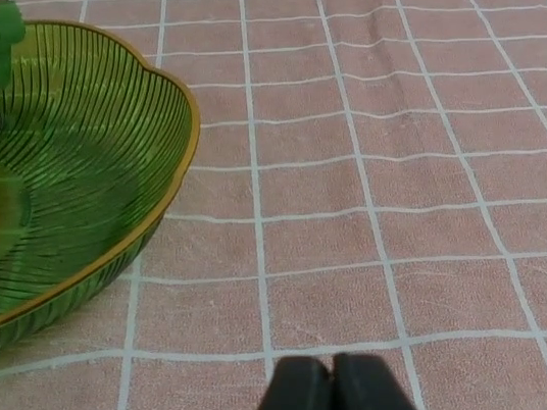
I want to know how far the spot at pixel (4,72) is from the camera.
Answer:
0.414 m
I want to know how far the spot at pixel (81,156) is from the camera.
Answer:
0.406 m
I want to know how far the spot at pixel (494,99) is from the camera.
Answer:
0.458 m
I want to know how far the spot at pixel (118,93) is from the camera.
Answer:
0.406 m
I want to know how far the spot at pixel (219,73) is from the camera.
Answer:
0.487 m
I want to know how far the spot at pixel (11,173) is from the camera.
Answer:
0.408 m
